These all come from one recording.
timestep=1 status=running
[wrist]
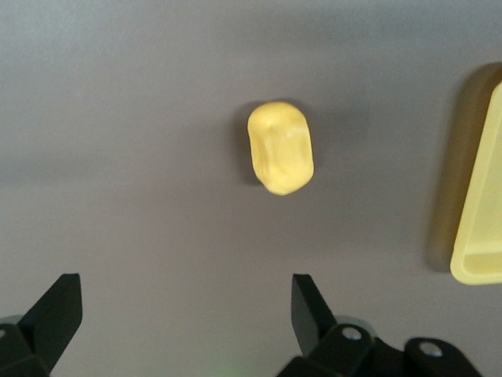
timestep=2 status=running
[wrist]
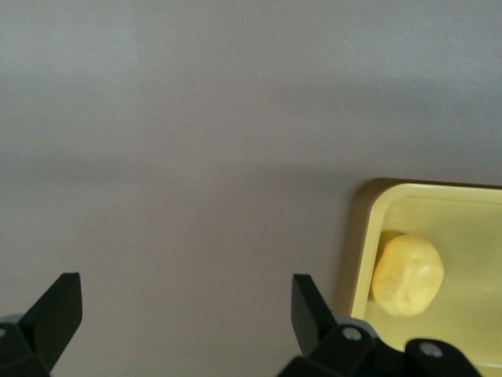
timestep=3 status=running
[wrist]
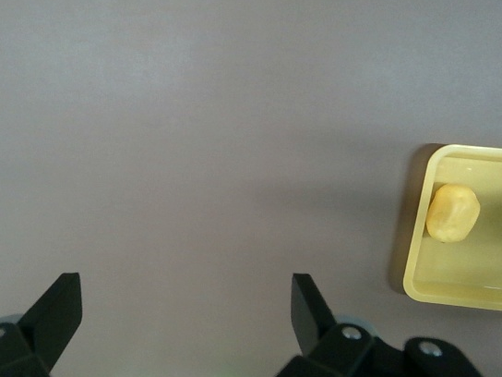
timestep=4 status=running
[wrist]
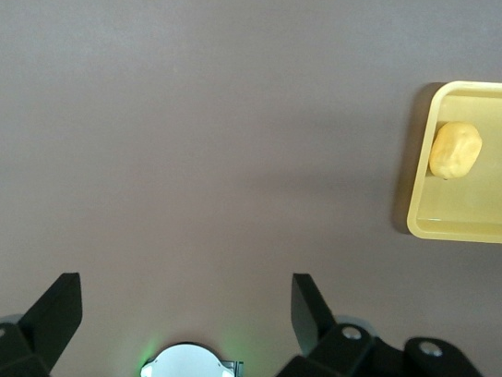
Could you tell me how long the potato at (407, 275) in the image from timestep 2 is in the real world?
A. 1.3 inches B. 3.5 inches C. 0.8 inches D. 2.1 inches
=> B
